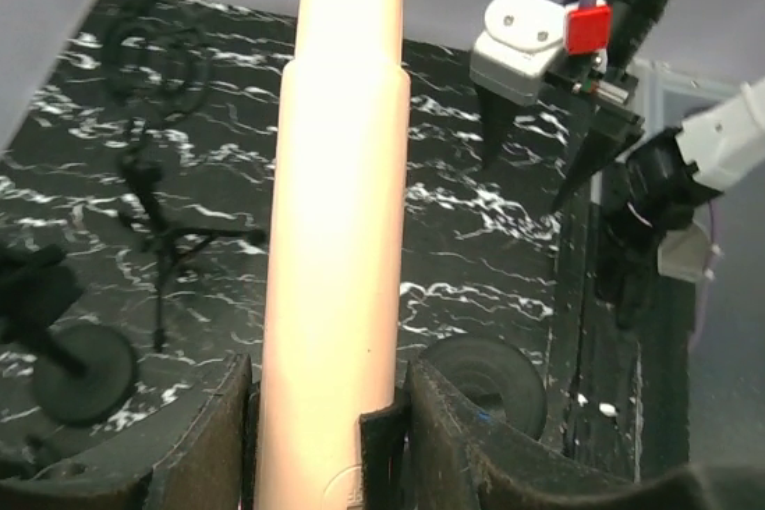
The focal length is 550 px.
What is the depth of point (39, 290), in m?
0.40
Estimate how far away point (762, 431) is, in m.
0.57
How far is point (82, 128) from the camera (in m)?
0.71
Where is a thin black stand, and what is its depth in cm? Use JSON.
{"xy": [140, 173], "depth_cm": 45.5}
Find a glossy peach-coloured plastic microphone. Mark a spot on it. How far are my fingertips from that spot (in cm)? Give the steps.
Where the fingertips would meet: pixel (328, 370), depth: about 14.9 cm
Glossy peach-coloured plastic microphone: pixel (337, 215), depth: about 12.1 cm
Ahead = object depth - fingertip depth = 12.1 - 14.9 = -2.8 cm
Right of the fingertips: about 0.2 cm
Down from the fingertips: about -3.8 cm
Distance = sqrt(ahead^2 + right^2 + down^2) = sqrt((-2.8)^2 + 0.2^2 + (-3.8)^2) = 4.7 cm
